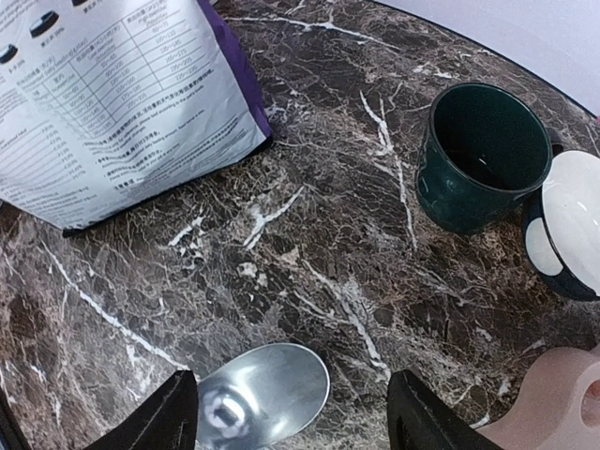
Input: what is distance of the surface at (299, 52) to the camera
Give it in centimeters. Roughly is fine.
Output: approximately 34 centimeters
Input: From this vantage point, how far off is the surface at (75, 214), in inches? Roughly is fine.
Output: approximately 10 inches
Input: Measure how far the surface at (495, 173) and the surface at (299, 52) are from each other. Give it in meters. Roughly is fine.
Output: approximately 0.25 meters
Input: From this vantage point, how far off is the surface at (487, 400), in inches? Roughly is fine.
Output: approximately 7 inches
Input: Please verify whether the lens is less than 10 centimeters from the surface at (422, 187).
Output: no
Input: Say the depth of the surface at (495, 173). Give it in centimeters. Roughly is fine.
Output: approximately 23 centimeters
